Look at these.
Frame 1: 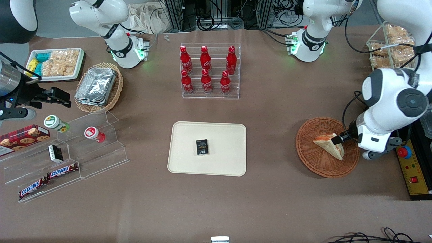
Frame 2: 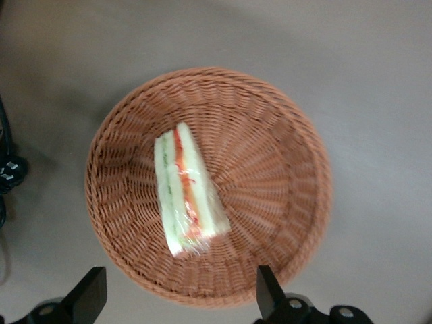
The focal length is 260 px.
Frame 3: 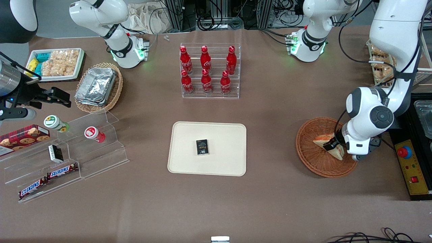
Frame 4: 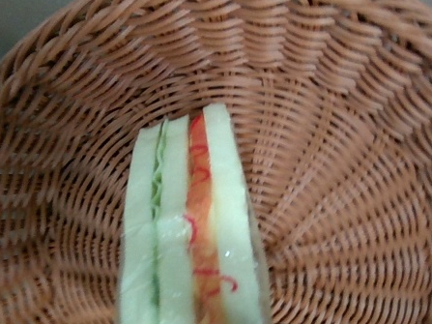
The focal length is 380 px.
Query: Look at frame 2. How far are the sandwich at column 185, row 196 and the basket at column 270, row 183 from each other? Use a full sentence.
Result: The real-world distance between the sandwich at column 185, row 196 and the basket at column 270, row 183 is approximately 130 millimeters.
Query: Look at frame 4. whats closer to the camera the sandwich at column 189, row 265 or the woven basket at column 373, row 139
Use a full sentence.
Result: Of the sandwich at column 189, row 265 and the woven basket at column 373, row 139, the one in front from the camera's view is the sandwich.
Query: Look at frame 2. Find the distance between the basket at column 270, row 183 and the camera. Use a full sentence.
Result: Measured from the camera, the basket at column 270, row 183 is 343 millimeters away.
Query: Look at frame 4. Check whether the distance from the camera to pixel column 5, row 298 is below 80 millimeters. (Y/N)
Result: N
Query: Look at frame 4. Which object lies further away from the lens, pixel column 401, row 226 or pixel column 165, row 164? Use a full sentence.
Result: Of pixel column 401, row 226 and pixel column 165, row 164, the more remote from the camera is pixel column 401, row 226.
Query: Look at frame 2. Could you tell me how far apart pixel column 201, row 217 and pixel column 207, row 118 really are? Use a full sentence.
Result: The distance from pixel column 201, row 217 to pixel column 207, row 118 is 140 millimeters.
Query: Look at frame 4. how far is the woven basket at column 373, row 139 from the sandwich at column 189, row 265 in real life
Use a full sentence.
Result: The segment joining the sandwich at column 189, row 265 and the woven basket at column 373, row 139 has a length of 120 millimeters.
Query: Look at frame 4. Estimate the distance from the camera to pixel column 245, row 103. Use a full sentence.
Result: The picture puts pixel column 245, row 103 at a depth of 193 millimeters.
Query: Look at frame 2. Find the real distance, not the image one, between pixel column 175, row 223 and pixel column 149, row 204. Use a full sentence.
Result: The direct distance between pixel column 175, row 223 and pixel column 149, row 204 works out to 125 millimeters.
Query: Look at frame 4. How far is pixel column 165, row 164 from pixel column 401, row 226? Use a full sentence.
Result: The distance of pixel column 165, row 164 from pixel column 401, row 226 is about 129 millimeters.
